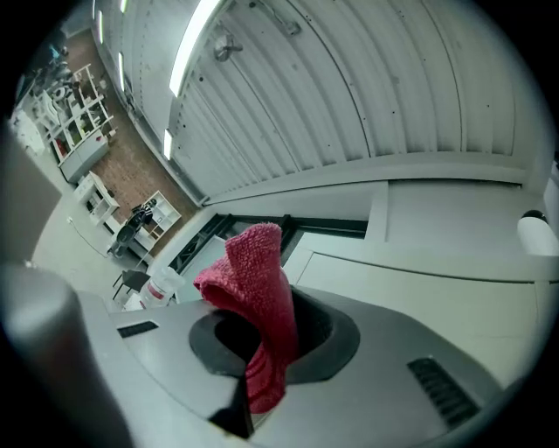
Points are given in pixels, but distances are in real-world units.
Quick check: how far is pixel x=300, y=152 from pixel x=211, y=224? ~9.7ft.
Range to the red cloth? ~0.2ft.
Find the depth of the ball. No ball in this image.
